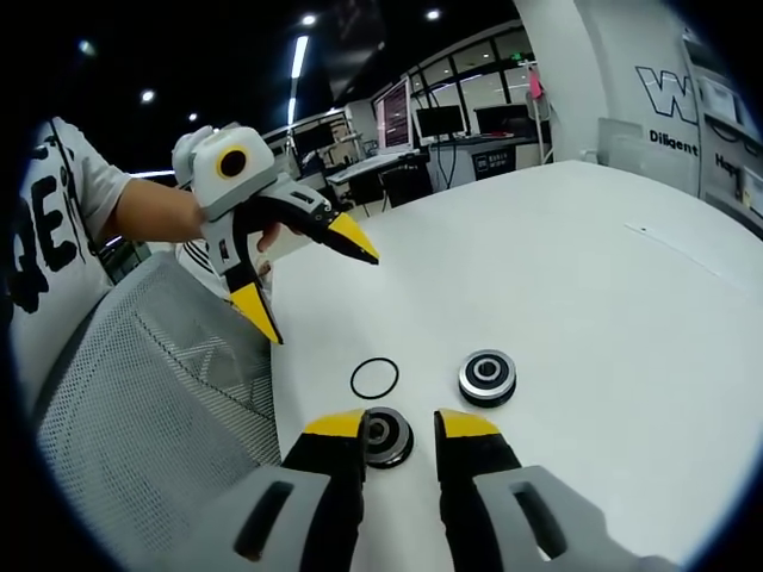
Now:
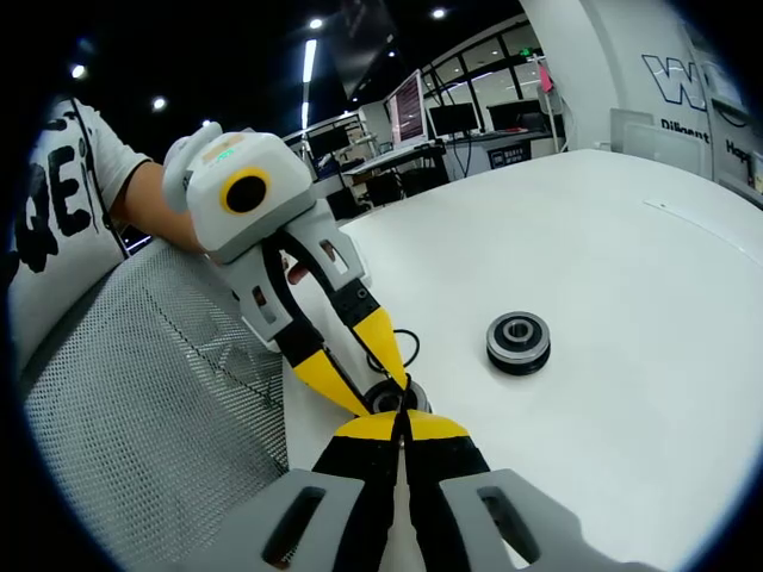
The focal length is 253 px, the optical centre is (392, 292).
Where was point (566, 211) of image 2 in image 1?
[547, 234]
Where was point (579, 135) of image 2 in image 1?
[566, 144]
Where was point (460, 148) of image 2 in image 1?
[445, 151]
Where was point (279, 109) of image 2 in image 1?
[267, 104]
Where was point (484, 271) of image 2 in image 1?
[461, 299]
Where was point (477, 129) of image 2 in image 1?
[463, 131]
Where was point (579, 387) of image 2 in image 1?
[541, 420]
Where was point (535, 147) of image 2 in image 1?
[520, 152]
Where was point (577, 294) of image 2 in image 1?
[548, 328]
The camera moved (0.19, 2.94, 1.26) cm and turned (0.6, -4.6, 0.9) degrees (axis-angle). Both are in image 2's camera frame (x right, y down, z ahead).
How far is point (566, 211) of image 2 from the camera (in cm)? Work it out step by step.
Match in image 1: (547, 234)
Lens distortion: too large to triangulate
Depth by eye ~ 28.8 cm
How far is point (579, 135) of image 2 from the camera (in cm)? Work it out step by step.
Match in image 1: (566, 144)
Lens distortion: too large to triangulate
Depth by eye ~ 144.5 cm
